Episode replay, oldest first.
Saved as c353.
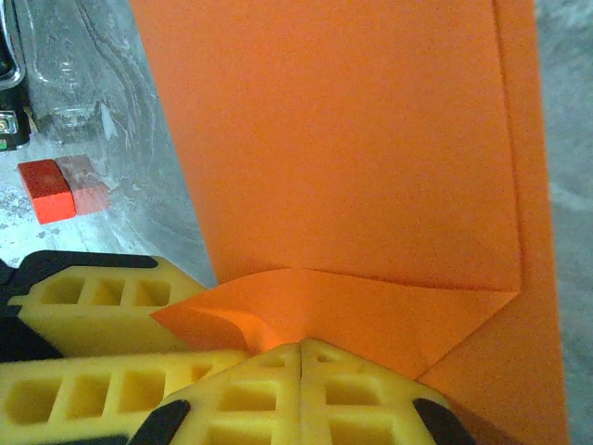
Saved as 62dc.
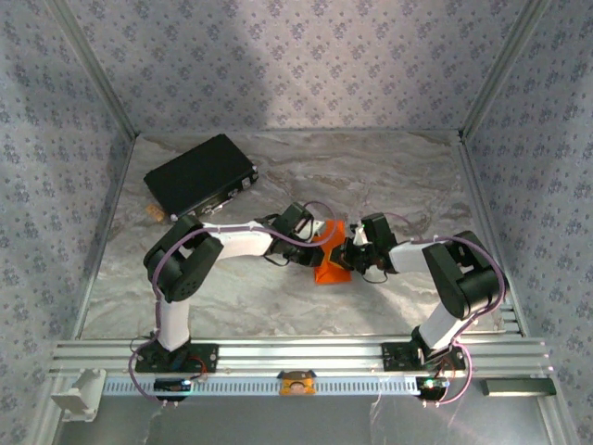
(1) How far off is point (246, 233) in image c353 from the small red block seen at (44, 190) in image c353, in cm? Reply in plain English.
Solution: Measured point to point, the small red block seen at (44, 190) in image c353 and point (246, 233) in image c353 are 29.7 cm apart.
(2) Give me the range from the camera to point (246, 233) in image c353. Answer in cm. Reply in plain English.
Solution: Point (246, 233) in image c353 lies at roughly 10.2 cm from the camera.
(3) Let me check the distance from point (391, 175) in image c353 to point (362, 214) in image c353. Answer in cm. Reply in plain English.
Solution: Straight-line distance, point (391, 175) in image c353 to point (362, 214) in image c353: 1.1 cm.
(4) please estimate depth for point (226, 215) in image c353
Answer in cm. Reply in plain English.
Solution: Looking through the camera, point (226, 215) in image c353 is about 10.9 cm away.
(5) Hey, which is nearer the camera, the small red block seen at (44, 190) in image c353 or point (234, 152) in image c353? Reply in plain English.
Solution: Looking at the small red block seen at (44, 190) in image c353 and point (234, 152) in image c353, the camera sits closer to point (234, 152) in image c353.
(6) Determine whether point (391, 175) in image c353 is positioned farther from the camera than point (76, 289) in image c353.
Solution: No
